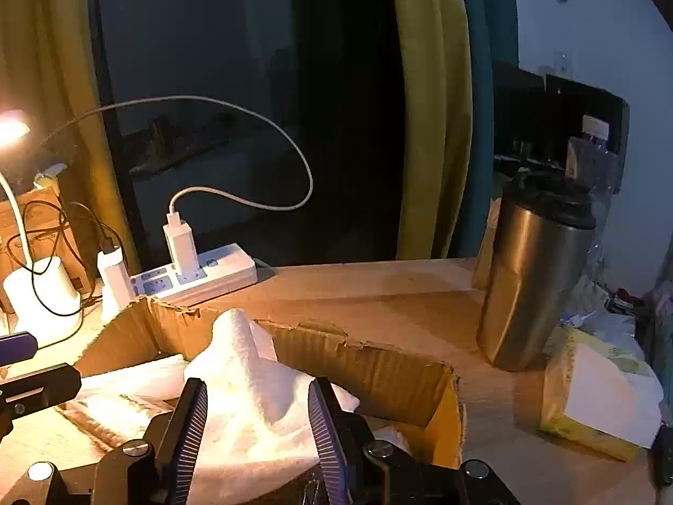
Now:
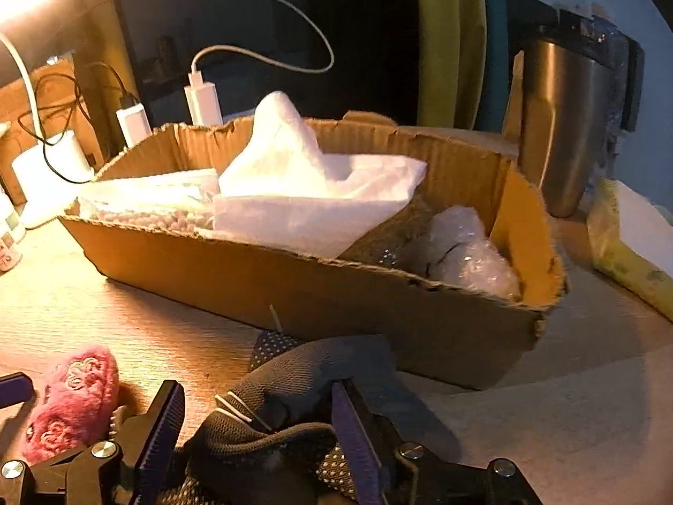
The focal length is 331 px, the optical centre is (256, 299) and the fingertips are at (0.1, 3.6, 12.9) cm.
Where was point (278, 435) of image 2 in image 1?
out of view
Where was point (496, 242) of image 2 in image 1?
[423, 452]
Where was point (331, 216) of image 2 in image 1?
[256, 484]
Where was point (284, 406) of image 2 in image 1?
out of view
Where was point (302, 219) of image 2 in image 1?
[232, 490]
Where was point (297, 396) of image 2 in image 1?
out of view
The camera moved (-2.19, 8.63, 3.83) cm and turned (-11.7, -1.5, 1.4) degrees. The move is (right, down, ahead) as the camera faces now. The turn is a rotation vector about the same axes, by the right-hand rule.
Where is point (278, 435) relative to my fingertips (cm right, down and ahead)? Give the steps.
Match in image 1: out of view, so can't triangulate
Estimated depth ≈ 11.3 cm
Right of the camera ≈ 0.8 cm
Down from the camera ≈ 4.9 cm
From the fingertips = (right, down, depth) - fingertips = (0.8, 4.9, 11.3) - (0.1, 3.6, 12.9) = (0.7, 1.3, -1.6) cm
Is that point where the fingertips would close? yes
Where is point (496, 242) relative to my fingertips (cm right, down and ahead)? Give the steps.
Match in image 1: (423, 452)
Lens distortion: too large to triangulate
Estimated depth ≈ 16.2 cm
Right of the camera ≈ 14.7 cm
Down from the camera ≈ -3.5 cm
From the fingertips = (right, down, depth) - fingertips = (14.7, -3.5, 16.2) - (0.1, 3.6, 12.9) = (14.6, -7.1, 3.3) cm
Is that point where the fingertips would close? no
